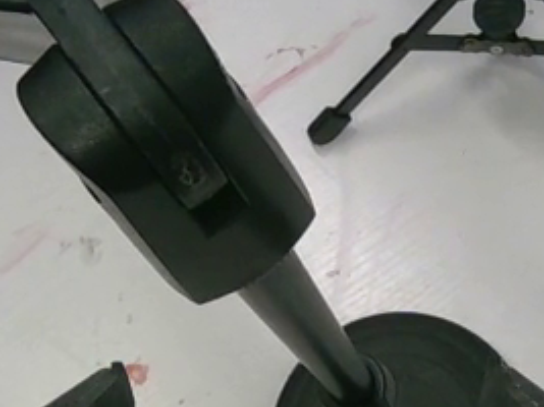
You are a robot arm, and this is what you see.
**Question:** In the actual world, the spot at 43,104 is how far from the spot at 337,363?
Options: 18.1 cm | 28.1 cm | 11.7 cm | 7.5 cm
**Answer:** 11.7 cm

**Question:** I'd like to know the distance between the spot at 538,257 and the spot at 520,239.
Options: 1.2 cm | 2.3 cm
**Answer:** 1.2 cm

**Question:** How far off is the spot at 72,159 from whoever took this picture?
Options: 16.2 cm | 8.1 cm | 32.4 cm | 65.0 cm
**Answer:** 8.1 cm

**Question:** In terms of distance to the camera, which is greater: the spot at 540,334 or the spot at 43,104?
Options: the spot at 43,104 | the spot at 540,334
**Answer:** the spot at 540,334

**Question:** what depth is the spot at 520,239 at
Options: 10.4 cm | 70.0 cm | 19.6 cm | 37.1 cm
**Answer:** 37.1 cm

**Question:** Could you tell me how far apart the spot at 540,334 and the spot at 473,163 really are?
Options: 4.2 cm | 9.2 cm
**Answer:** 9.2 cm

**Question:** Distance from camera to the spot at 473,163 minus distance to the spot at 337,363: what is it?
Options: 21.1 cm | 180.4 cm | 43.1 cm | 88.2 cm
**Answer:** 21.1 cm

